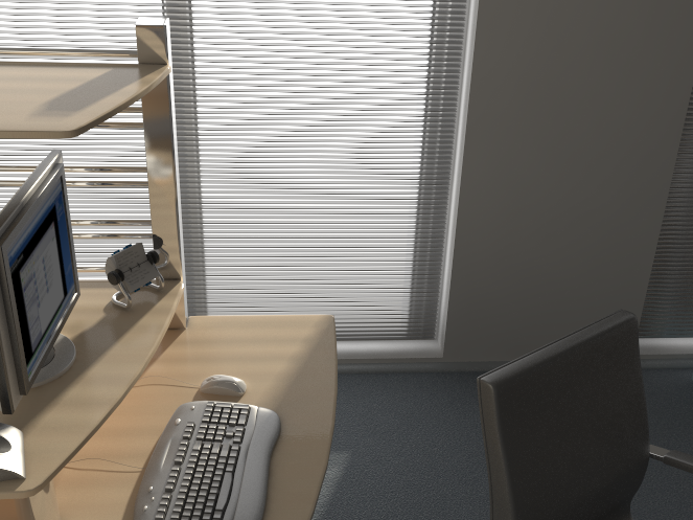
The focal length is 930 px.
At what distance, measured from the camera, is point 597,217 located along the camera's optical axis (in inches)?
138

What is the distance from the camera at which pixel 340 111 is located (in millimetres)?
3320

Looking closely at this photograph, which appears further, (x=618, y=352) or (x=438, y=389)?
(x=438, y=389)

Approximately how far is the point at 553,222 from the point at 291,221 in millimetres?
989

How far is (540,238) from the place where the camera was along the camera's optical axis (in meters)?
3.52

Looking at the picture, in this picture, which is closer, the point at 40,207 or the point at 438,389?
the point at 40,207

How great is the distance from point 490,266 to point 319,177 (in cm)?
75

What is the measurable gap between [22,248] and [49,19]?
1.45m

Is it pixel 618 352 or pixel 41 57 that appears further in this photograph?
pixel 41 57

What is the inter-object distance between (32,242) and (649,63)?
222cm

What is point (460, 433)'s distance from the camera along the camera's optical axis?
3.38 m

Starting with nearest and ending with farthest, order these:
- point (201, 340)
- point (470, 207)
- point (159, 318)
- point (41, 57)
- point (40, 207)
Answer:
point (40, 207), point (159, 318), point (201, 340), point (41, 57), point (470, 207)

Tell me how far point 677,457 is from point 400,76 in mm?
1671

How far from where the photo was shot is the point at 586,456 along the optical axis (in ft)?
6.69

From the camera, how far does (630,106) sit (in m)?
3.30

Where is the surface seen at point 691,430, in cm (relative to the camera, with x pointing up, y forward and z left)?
(-64, 344, -130)

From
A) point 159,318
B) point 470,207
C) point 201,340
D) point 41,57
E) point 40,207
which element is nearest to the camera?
point 40,207

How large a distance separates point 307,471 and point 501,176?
1662 millimetres

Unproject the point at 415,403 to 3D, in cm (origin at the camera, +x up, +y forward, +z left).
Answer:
(-55, 354, -27)

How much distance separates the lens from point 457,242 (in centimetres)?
350

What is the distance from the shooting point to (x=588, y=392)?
204 cm

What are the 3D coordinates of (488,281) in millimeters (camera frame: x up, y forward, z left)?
(-86, 3592, -554)

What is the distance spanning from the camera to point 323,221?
3.50m
